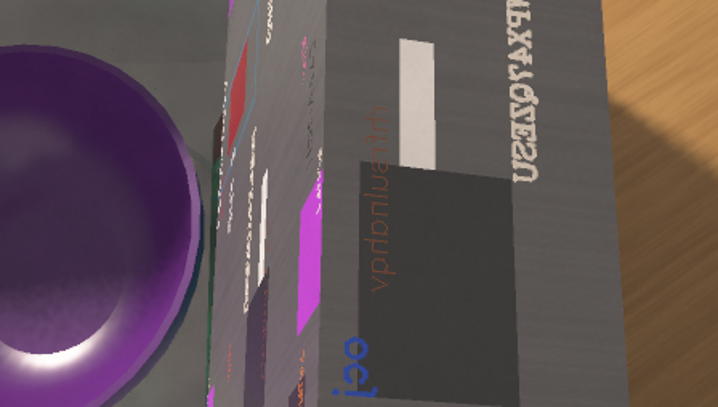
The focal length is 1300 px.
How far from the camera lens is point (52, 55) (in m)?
0.495

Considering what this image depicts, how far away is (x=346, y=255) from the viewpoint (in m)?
0.241

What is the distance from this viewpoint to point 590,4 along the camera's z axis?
278 millimetres

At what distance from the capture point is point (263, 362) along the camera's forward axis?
29.2 centimetres

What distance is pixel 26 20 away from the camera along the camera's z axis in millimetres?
565

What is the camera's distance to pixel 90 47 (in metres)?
0.588

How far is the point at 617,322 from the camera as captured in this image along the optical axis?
24.9 cm
